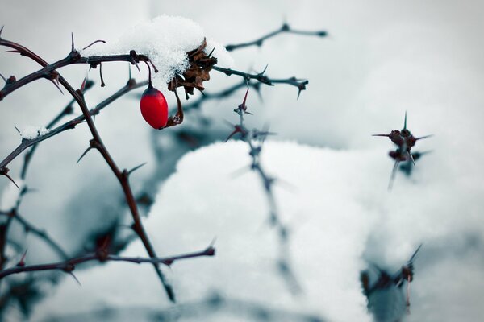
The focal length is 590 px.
- distance camera the bare branch at (x=273, y=35)
Use metres. No need to be exact.
- Roughly 0.18 metres from the viewpoint.
- distance camera the thorn at (x=393, y=175)
Use metres. No need to be exact.
- Roughly 0.16 metres from the viewpoint.
- distance camera the thorny branch at (x=268, y=187)
Use metres. No need to be exact.
- Roughly 0.16 metres from the viewpoint.
- distance camera the red berry
Use metres. No need to be exact.
- Roughly 0.13 metres from the viewpoint.
